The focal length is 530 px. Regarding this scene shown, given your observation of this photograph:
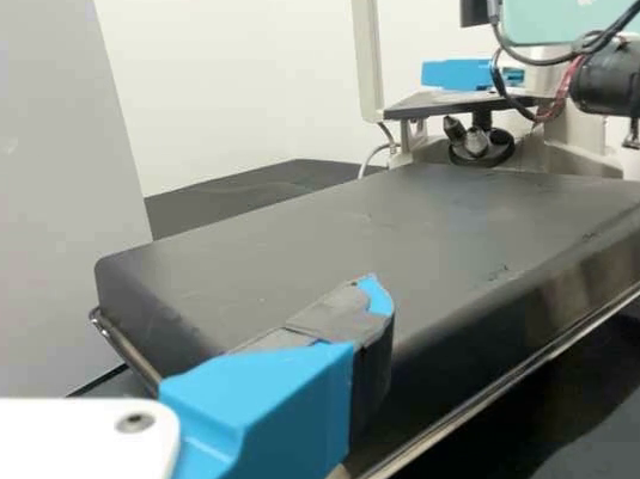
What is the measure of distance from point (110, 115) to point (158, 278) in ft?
0.555

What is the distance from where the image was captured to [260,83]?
1.342 m

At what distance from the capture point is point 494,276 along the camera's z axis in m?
0.293

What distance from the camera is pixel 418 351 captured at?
238 mm

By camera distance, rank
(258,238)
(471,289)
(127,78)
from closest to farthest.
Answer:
(471,289) → (258,238) → (127,78)

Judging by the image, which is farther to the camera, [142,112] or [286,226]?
[142,112]

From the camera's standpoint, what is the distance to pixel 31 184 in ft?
1.316

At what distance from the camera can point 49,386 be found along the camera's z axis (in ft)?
1.425

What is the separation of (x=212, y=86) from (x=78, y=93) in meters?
0.873

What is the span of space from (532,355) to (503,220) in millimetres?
117

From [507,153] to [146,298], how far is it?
1.428 ft

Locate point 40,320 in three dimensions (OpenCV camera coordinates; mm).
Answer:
(-224, 65, 421)

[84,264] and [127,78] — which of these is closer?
[84,264]

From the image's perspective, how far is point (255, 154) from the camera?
137.7 centimetres

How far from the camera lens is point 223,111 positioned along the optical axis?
1285 millimetres

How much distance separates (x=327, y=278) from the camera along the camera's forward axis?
1.048 feet

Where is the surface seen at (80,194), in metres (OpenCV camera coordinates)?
(-0.196, -0.037, 0.431)

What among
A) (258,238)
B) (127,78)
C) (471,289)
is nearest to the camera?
(471,289)

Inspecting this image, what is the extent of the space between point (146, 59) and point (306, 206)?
831 millimetres

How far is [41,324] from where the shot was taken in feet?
1.385

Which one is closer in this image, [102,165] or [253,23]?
[102,165]

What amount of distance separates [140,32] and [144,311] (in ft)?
3.136

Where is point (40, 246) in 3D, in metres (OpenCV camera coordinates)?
(-0.219, 0.006, 0.412)
